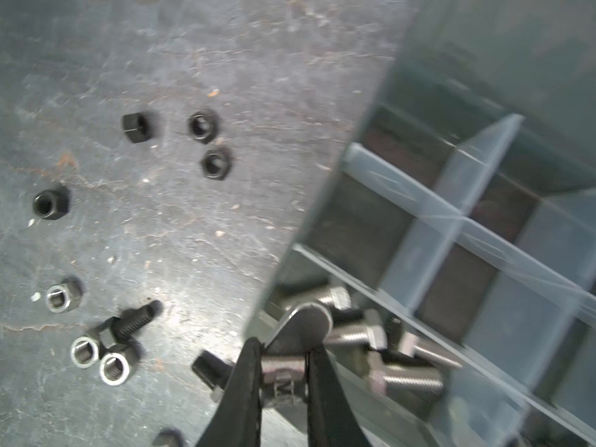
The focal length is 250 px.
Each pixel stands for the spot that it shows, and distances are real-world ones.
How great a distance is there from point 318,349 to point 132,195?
203mm

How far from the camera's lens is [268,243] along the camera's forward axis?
20.5cm

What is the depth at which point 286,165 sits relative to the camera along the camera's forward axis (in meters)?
0.21

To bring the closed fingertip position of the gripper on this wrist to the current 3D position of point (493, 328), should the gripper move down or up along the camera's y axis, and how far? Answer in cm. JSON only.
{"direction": "down", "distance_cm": 2.0}

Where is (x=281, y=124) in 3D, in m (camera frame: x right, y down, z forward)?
(-0.014, -0.077, 0.206)

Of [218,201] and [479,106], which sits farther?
[218,201]

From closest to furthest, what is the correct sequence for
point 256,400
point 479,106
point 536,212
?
point 256,400, point 479,106, point 536,212

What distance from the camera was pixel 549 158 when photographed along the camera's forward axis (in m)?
0.17

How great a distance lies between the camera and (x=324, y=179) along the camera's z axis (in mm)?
205

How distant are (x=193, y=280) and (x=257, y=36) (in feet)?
0.66

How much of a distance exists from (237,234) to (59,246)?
15.5 centimetres

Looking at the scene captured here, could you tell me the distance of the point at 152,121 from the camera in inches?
8.14

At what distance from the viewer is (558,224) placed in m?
0.18

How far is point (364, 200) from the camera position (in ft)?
0.67

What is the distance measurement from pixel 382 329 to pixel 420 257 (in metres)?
0.05

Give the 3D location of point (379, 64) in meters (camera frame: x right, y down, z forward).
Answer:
(0.067, -0.124, 0.207)

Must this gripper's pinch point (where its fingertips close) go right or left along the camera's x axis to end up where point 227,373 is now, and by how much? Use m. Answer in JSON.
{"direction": "left", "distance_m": 0.051}

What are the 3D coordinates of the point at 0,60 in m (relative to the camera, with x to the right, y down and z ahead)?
(-0.271, -0.140, 0.209)

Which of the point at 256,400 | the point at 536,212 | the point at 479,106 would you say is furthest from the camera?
the point at 536,212

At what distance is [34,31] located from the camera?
20.9 cm

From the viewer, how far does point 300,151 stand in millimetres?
206

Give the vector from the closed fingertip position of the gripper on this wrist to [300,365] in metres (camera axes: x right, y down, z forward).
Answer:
(0.007, -0.007, -0.019)

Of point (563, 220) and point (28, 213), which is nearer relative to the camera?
point (563, 220)

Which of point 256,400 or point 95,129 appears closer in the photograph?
point 256,400

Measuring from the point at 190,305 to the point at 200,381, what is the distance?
0.188ft

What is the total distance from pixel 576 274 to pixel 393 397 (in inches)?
5.46

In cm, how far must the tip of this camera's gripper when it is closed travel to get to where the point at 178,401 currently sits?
16.5
